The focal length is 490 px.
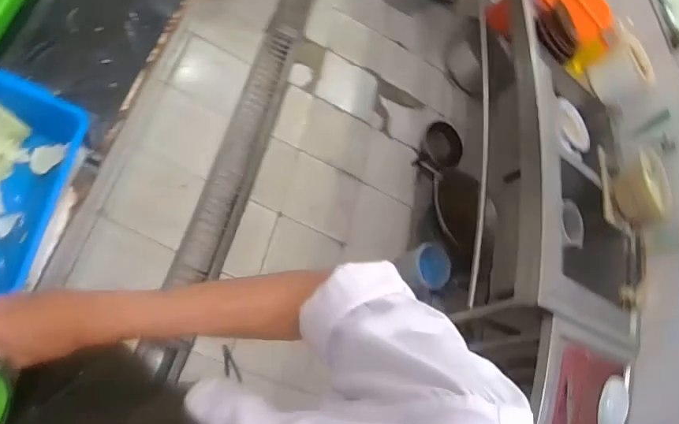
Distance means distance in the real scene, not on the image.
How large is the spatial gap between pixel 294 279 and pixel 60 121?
40.5cm

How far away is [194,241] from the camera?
66.88 inches

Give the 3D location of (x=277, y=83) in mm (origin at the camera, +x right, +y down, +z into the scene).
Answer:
(-269, -573, 2104)

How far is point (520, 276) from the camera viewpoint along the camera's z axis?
1.316 m

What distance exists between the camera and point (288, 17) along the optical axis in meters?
2.288

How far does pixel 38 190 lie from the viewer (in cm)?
61.2

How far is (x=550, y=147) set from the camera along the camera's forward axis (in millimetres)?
1472

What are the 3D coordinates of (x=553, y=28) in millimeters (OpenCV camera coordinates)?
(876, -641, 1670)

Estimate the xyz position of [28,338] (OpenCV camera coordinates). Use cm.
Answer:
(-27.0, 12.9, 36.7)

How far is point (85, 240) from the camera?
146.4 centimetres

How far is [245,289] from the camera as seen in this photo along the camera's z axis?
0.492 metres

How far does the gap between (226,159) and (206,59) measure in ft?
1.523

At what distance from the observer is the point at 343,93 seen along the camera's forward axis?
7.376 ft

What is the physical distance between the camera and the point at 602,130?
182.9 cm
